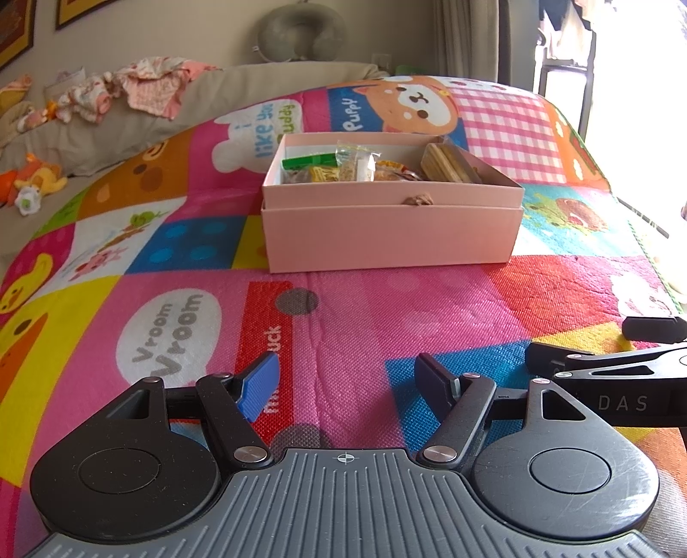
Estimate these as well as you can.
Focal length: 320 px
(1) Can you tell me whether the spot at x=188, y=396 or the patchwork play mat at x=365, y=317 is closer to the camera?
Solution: The spot at x=188, y=396.
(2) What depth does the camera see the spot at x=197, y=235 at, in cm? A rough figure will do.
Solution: 28 centimetres.
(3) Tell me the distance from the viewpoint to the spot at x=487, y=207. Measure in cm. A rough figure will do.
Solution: 22 centimetres.
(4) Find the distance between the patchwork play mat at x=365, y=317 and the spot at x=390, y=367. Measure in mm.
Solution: 42 millimetres.
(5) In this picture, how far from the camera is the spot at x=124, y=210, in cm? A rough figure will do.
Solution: 36 centimetres.
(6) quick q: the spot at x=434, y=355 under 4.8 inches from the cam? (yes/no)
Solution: No.
